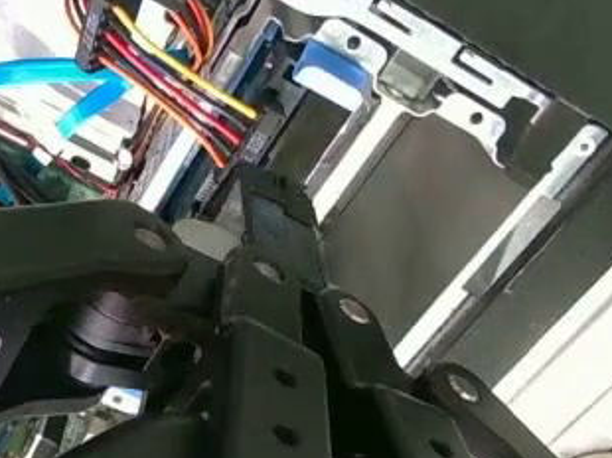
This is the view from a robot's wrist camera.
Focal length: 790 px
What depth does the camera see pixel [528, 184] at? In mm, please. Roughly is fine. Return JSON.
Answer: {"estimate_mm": 196}
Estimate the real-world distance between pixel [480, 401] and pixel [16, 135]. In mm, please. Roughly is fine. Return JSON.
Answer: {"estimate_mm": 235}
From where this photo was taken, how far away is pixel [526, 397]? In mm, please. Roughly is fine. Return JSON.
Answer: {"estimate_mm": 457}
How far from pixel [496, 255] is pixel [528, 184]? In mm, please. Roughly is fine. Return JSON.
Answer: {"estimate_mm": 21}
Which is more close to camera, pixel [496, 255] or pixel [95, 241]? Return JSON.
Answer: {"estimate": "pixel [95, 241]"}
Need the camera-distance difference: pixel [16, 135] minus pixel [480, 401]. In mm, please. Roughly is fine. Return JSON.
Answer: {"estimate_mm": 178}
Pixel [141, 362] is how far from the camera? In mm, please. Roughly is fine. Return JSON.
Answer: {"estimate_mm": 109}
